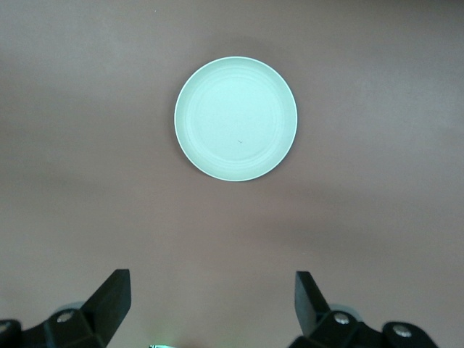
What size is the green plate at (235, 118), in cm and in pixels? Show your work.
True span ≈ 22.6 cm
Edges: (235, 56), (235, 181)
Apparent span = 181 - 56 = 125 px
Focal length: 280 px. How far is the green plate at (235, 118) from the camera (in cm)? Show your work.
Depth = focal length * true span / apparent span = 280 * 22.6 / 125 = 50.6 cm
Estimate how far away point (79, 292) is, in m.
0.612
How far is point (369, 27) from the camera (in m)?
0.498
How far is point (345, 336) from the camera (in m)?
0.095
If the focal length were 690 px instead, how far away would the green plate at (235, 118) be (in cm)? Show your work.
Depth = focal length * true span / apparent span = 690 * 22.6 / 125 = 124.8 cm
